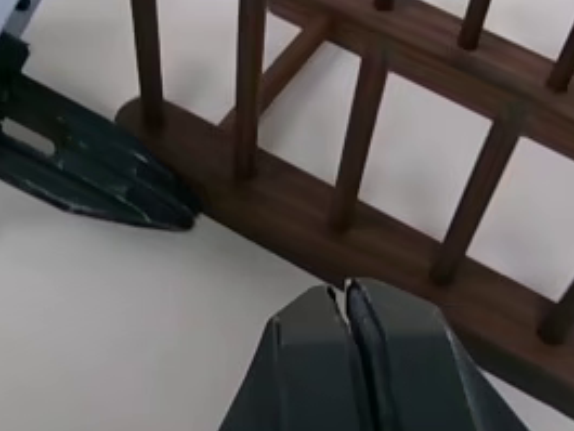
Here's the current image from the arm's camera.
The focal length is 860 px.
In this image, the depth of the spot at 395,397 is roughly 7 cm.
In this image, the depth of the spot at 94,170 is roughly 27 cm.
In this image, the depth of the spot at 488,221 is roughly 31 cm.
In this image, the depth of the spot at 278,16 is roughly 36 cm.
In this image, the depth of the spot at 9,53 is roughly 26 cm.
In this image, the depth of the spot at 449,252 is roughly 26 cm.
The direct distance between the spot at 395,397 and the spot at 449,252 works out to 20 cm.
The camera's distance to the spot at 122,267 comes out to 28 cm.
